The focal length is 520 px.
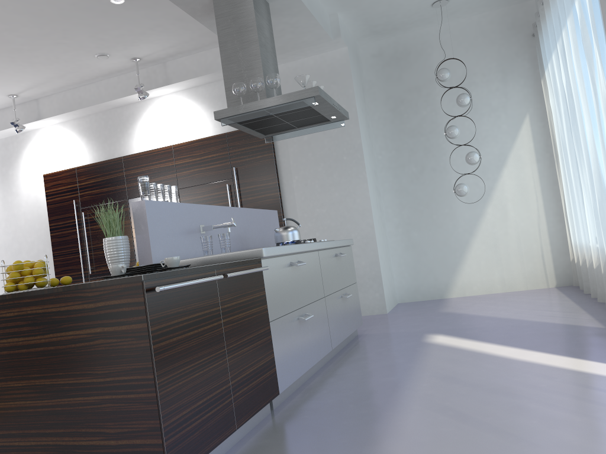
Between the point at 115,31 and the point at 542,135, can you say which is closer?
the point at 115,31

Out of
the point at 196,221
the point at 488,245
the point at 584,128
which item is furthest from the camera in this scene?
the point at 488,245

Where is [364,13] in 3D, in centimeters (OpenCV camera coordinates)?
(72, -249, 611)

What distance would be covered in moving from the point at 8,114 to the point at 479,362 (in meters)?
7.25

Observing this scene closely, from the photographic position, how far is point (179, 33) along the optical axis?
595cm

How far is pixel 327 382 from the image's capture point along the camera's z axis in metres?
3.37

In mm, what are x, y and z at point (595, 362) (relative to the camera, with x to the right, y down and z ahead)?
(1662, 768, 2981)

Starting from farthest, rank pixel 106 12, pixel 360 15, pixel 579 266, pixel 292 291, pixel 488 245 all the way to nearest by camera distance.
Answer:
pixel 488 245 > pixel 360 15 > pixel 579 266 > pixel 106 12 > pixel 292 291

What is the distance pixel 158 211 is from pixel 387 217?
13.8 ft

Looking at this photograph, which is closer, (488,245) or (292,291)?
(292,291)

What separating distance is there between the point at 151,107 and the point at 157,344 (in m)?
5.81

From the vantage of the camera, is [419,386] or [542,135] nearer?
[419,386]

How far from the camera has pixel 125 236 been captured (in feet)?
10.4

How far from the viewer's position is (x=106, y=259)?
3133 millimetres

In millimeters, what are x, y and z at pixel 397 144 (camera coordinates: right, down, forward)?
(1247, -1091, 6934)

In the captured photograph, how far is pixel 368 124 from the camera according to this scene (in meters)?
6.86

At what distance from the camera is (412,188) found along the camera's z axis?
6873 mm

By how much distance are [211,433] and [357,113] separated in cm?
473

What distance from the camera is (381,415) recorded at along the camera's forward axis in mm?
2583

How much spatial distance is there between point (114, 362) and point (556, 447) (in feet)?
5.49

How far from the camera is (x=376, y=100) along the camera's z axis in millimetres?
7021

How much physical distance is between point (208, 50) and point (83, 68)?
5.18 feet

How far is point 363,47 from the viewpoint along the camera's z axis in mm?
7079
